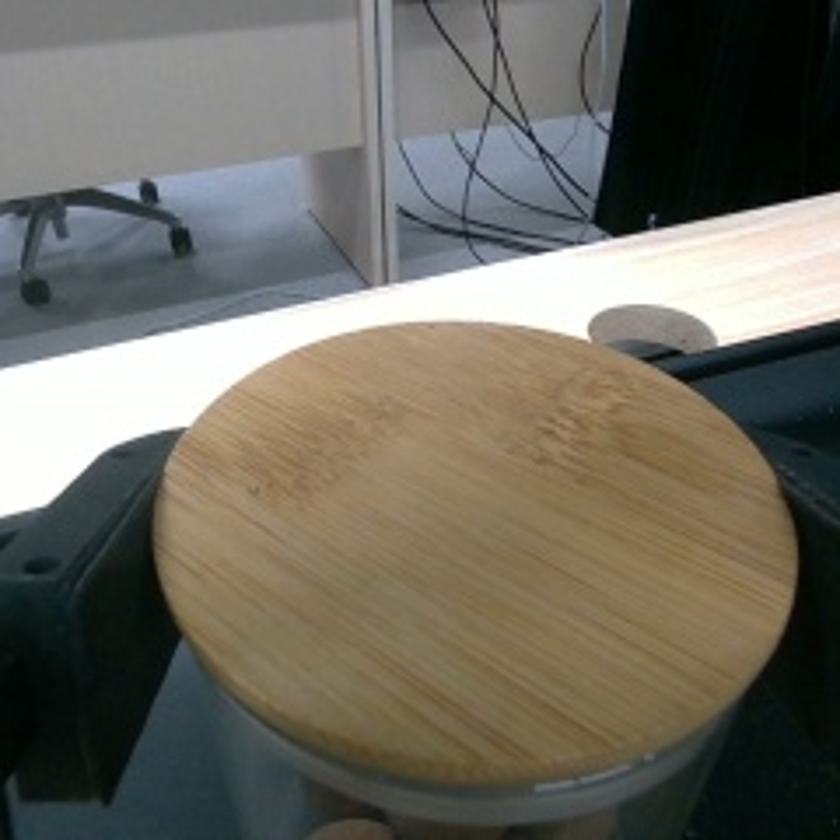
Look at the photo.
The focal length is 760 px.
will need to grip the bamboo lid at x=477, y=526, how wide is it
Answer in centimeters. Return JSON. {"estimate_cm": 6}
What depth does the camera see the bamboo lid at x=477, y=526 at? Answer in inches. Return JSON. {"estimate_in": 3}
